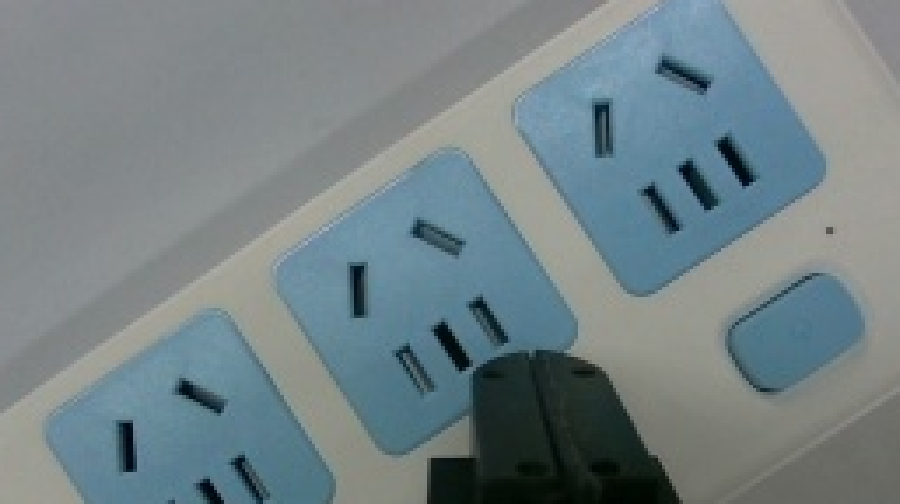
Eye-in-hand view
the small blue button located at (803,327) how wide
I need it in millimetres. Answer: 11 millimetres
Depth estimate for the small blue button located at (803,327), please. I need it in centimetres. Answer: 10.7 centimetres
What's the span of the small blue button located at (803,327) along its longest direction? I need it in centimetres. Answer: 1.8 centimetres
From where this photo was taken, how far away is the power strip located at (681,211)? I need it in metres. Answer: 0.109 metres
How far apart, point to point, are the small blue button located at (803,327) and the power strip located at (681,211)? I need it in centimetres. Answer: 2.4 centimetres
